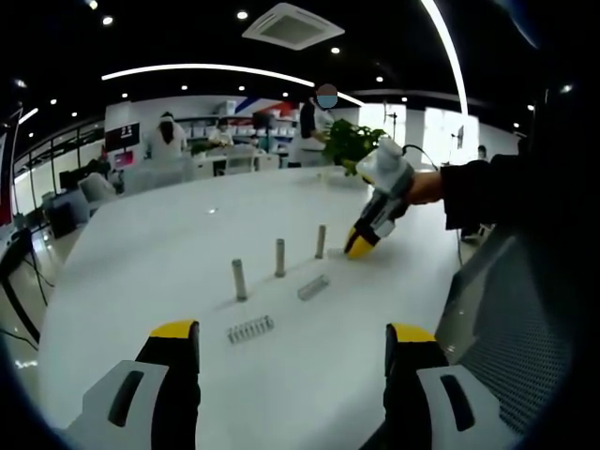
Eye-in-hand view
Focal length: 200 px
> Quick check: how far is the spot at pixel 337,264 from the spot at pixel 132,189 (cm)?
My estimate is 122.7 centimeters.
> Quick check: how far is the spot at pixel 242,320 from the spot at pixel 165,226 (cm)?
My estimate is 37.8 centimeters.
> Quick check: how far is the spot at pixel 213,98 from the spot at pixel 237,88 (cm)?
My estimate is 66.6 centimeters.
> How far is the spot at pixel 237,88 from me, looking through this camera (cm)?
Somewhere near 376.4 centimeters.
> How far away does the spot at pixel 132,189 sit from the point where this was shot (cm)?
86.8 centimeters.
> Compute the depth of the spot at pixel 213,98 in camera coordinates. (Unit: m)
Somewhere near 3.575 meters.
